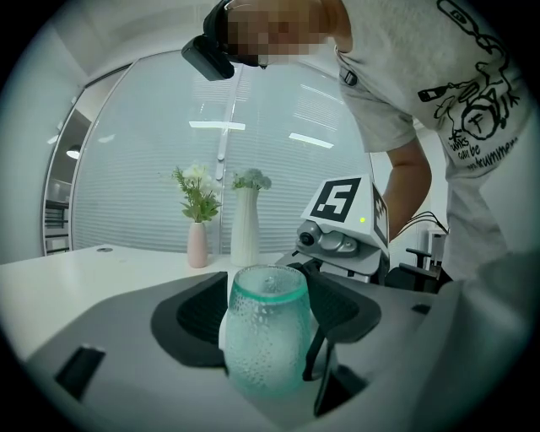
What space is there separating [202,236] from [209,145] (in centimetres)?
45.9

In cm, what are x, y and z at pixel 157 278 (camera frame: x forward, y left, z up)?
(22.3, 26.3, -15.2)

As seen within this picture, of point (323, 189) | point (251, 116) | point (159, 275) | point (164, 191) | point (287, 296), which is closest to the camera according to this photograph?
point (287, 296)

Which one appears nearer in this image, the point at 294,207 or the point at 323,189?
the point at 323,189

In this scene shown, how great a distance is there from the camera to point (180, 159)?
50.6 cm

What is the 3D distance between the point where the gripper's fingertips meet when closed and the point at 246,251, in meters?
0.274

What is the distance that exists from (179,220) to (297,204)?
56.6cm

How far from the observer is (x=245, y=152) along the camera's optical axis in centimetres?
59.1

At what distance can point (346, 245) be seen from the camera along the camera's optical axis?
0.114 metres

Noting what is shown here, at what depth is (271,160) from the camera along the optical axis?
62.3 cm

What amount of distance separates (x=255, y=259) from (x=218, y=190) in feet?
0.818

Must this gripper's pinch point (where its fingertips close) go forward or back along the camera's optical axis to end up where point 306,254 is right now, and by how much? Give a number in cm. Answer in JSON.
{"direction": "forward", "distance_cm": 4.3}

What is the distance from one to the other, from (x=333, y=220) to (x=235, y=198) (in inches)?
19.58

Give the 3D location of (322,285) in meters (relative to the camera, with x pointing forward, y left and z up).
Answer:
(0.071, -0.034, -0.046)

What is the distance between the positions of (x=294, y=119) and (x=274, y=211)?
0.593 meters

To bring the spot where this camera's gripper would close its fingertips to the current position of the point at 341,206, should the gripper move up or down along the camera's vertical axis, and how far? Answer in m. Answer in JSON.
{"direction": "up", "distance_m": 0.061}

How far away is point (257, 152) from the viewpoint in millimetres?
607

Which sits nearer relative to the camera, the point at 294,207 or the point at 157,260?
the point at 157,260

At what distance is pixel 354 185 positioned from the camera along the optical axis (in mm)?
124

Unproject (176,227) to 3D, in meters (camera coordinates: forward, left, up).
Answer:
(0.490, 0.409, -0.062)

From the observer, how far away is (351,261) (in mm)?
107

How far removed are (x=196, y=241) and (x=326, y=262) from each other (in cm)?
33.4

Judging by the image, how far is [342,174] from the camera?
0.742 meters

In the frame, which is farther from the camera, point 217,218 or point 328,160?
point 328,160

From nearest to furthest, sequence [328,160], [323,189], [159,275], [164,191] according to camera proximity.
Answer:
1. [323,189]
2. [159,275]
3. [164,191]
4. [328,160]

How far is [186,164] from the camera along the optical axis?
514mm

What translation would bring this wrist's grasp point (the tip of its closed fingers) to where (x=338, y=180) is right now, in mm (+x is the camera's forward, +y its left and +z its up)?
(38, -80, 95)
